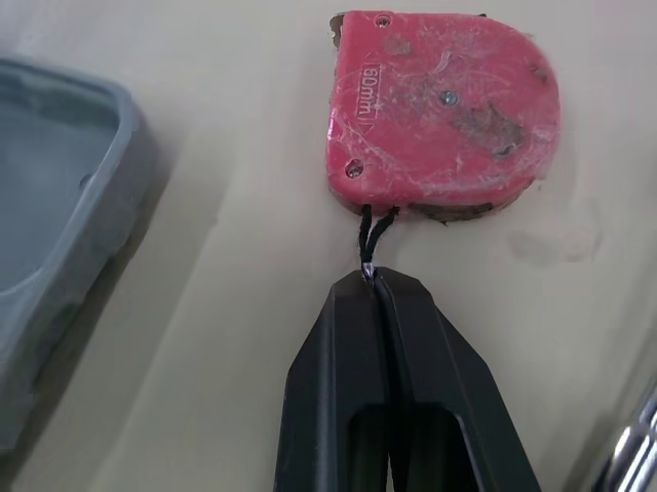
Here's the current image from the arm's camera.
### Which sits in front relative to the camera, the spot at pixel column 178, row 182 or the spot at pixel column 71, row 243?
I'd say the spot at pixel column 71, row 243.

### Say how far the scuffed pink plastic tape measure near column 441, row 114 is from the spot at pixel column 71, row 243. Report lengths in centimeters.
Straight line: 9.2 cm.

### what depth is the spot at pixel column 164, row 433 at
Report lengths in centimeters.
Roughly 9.4 cm from the viewpoint.

### Is the scuffed pink plastic tape measure near column 441, row 114 in excess of 6 cm from the lens? Yes or no?
Yes.

### how far away is the spot at pixel column 164, row 433 from the spot at pixel column 178, row 182
Report lengths in centimeters.
Estimated: 6.6 cm.

### What depth would a depth sensor at the camera report for the spot at pixel column 42, row 423, in centimeters?
The camera is 9.4 cm from the spot at pixel column 42, row 423.

### How much distance separates the camera from the spot at pixel column 208, row 384, in centimeters?
The spot at pixel column 208, row 384 sits about 9.7 cm away.

